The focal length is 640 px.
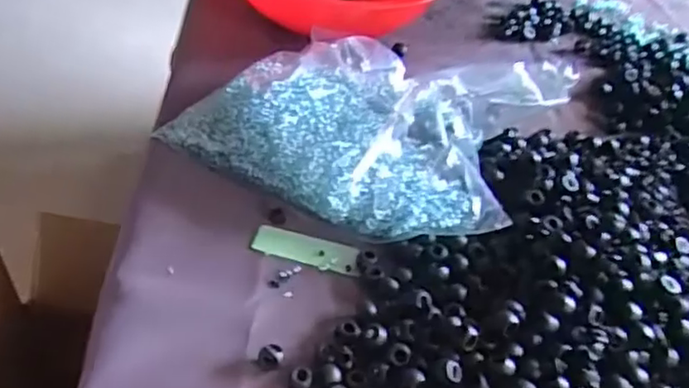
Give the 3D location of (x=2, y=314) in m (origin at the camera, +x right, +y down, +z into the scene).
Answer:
(-0.373, 0.132, 0.694)

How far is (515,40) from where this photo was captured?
0.69 m

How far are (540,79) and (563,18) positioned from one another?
0.25 metres

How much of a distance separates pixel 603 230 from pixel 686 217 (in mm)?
102

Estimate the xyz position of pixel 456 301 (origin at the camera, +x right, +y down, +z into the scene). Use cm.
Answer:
(7.2, 6.9, 40.8)

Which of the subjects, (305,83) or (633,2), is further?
(633,2)

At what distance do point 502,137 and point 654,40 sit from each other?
29.7 centimetres

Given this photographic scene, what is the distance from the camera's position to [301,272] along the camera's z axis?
0.44m

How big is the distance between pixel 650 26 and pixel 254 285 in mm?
569

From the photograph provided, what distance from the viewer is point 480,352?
375 mm

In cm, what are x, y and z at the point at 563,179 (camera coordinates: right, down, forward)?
(16.0, -1.1, 46.6)

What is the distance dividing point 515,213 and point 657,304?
0.362 feet

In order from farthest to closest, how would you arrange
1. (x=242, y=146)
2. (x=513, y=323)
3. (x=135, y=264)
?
(x=242, y=146)
(x=135, y=264)
(x=513, y=323)

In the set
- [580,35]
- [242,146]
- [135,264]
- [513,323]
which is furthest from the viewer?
[580,35]

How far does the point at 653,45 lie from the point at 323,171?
443 millimetres

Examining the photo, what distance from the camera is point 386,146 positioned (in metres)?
0.47

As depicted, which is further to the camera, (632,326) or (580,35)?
(580,35)

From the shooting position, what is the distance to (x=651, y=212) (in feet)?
1.51

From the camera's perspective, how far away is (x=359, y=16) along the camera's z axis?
58.5 centimetres

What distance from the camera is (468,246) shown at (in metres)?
0.44

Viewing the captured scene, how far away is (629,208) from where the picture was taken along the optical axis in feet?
1.50

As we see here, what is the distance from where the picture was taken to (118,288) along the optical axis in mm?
414

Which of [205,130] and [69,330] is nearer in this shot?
[205,130]
